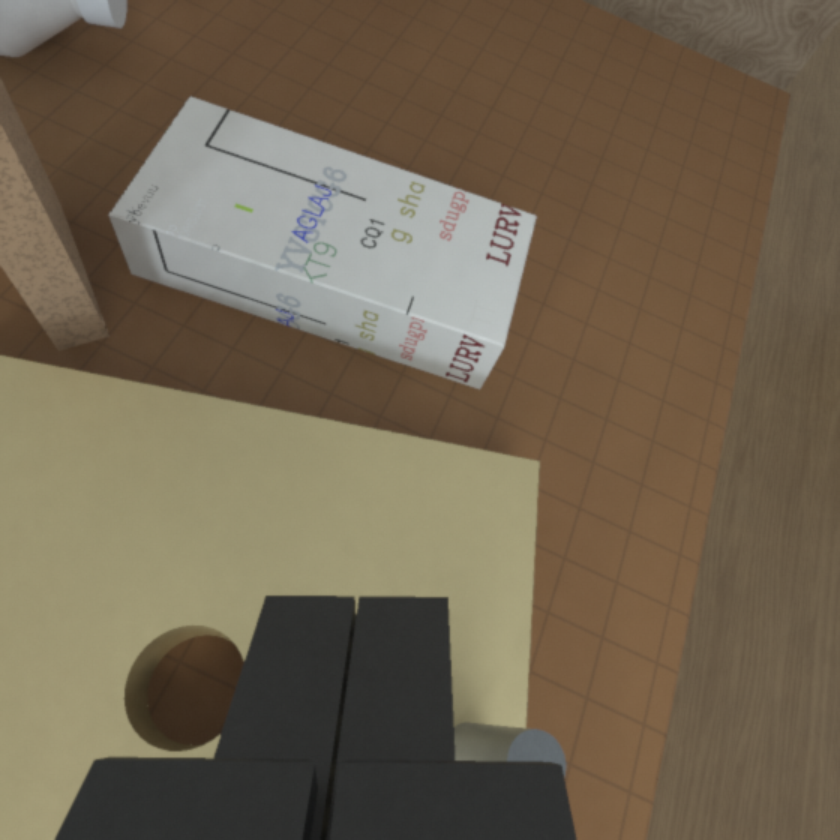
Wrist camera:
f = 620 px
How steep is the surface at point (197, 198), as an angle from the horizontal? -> 0°
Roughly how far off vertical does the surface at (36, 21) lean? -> 15°
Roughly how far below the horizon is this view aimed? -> 63°
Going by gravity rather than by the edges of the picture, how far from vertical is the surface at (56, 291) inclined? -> 0°
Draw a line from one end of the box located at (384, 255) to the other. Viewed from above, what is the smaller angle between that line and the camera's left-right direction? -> 15°
